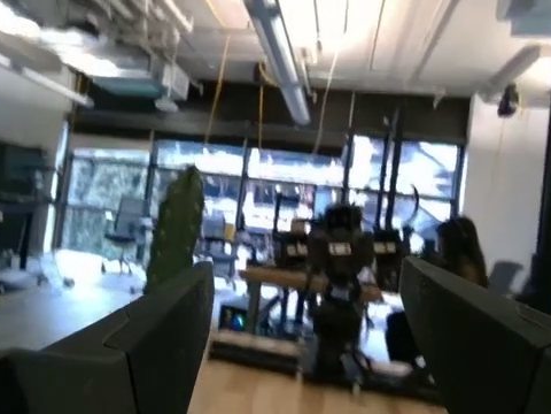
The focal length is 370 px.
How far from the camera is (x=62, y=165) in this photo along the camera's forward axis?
5378 mm

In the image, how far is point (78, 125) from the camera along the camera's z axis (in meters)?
5.526

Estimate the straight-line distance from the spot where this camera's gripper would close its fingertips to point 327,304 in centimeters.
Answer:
62.2

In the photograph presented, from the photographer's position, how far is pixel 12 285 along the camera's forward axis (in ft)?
12.971

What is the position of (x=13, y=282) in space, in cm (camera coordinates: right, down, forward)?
(-287.4, 82.3, 398.5)

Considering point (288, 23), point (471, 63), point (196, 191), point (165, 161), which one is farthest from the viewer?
point (165, 161)

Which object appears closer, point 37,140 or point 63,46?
point 63,46

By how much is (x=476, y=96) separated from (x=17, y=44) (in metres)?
5.776

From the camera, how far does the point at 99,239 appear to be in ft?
17.383

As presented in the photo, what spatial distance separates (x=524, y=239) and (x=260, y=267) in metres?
3.398

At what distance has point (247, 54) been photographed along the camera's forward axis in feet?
15.073

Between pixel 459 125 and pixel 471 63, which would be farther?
pixel 459 125

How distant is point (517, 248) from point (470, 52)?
2.208 meters

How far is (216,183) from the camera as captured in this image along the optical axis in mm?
5142

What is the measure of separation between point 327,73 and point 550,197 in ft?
14.156

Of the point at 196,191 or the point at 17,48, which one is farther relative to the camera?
the point at 17,48

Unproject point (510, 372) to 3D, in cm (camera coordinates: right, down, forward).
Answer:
(4.0, 2.8, 6.3)

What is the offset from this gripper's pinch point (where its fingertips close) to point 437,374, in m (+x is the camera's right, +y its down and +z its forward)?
(0.029, 0.019, -0.024)

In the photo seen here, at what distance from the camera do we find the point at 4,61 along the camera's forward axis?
4384 mm

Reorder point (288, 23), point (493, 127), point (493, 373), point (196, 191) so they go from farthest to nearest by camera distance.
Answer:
1. point (493, 127)
2. point (288, 23)
3. point (196, 191)
4. point (493, 373)

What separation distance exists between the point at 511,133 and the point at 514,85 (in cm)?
54.2

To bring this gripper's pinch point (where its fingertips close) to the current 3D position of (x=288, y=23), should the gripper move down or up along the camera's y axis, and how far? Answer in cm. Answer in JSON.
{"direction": "up", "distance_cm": 181.6}

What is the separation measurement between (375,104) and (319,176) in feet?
4.052

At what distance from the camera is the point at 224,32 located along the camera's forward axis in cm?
410.7

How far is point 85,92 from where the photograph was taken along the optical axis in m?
5.564

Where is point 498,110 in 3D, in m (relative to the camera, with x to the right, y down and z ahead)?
(2.663, -1.144, 4.445)

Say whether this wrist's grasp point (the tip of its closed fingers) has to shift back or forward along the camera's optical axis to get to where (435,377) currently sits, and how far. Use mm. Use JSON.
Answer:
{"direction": "back", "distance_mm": 22}
